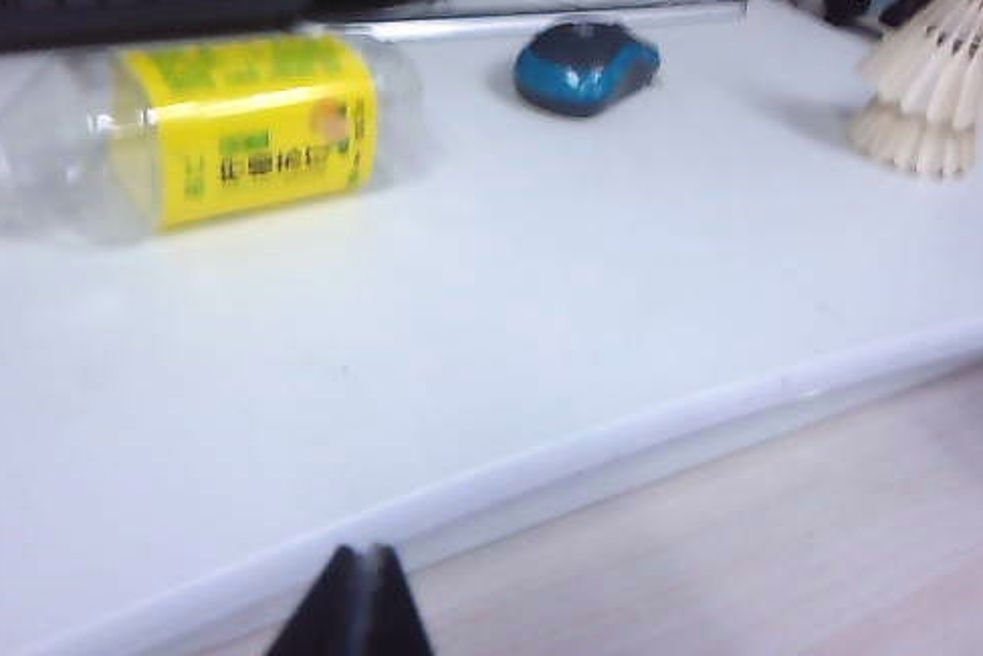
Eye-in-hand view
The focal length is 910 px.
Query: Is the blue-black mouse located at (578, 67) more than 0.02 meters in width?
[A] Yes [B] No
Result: A
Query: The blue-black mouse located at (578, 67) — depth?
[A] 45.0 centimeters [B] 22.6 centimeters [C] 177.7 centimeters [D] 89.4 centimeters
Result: A
